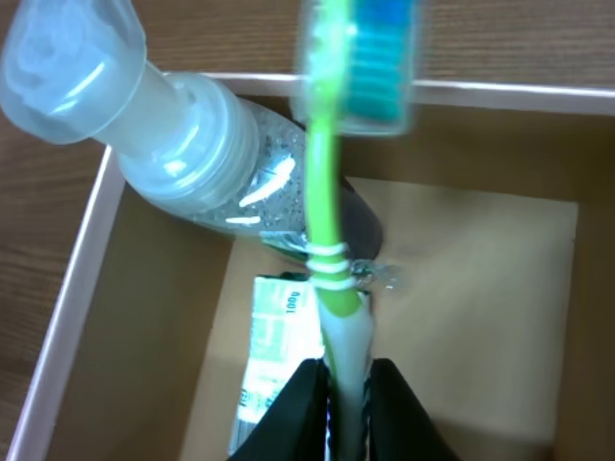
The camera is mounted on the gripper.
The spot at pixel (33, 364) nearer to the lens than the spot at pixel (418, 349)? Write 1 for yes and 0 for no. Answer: 0
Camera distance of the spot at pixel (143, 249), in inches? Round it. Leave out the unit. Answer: 8
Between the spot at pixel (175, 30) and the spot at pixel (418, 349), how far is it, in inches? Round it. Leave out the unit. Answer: 11
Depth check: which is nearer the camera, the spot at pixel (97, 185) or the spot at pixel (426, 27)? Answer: spot at pixel (97, 185)
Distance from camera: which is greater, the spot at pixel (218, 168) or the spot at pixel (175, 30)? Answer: spot at pixel (175, 30)
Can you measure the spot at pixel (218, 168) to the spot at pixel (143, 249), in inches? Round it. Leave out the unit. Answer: 3
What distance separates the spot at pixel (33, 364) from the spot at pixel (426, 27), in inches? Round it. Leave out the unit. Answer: 13
